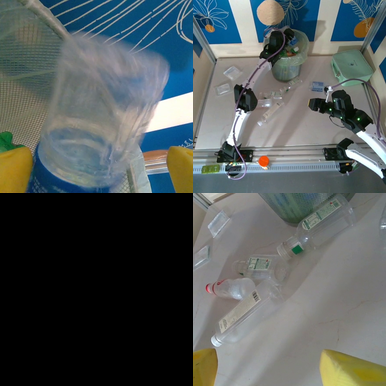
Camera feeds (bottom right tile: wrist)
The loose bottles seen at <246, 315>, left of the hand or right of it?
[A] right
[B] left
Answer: [B] left
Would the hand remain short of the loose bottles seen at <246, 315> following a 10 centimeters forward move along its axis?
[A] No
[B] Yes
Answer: [B] Yes
